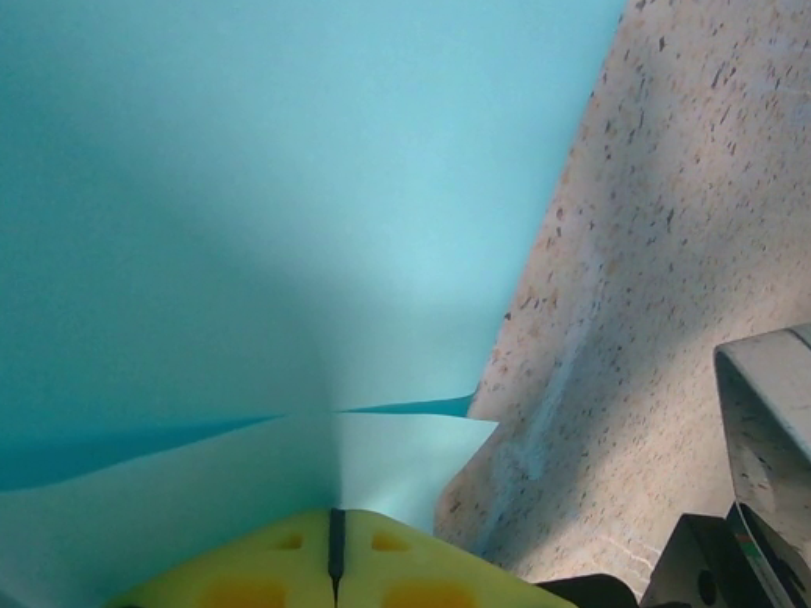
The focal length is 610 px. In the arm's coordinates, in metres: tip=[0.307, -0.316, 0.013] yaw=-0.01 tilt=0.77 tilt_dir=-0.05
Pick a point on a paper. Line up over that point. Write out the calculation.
Paper: pixel (172, 180)
Going straight down, the gripper lands at: (325, 532)
Offset right in the picture ~ -0.018 m
Offset up in the picture ~ 0.060 m
Picture right, in the arm's axes = (cos(yaw), sin(yaw)) = (cos(-0.01), sin(-0.01)) = (1.000, -0.010)
Picture up, in the arm's axes = (-sin(yaw), cos(yaw)) = (0.010, 1.000)
Move = offset right * picture right + offset up * picture up = -0.018 * (1.000, -0.010) + 0.060 * (0.010, 1.000) = (-0.017, 0.060) m
Target = tip + move = (0.307, -0.316) + (-0.017, 0.060) = (0.290, -0.256) m
Length of the move = sqrt((-0.017)**2 + 0.060**2) = 0.062 m
Already lined up (within 0.02 m)? 0.062 >= 0.02, so no
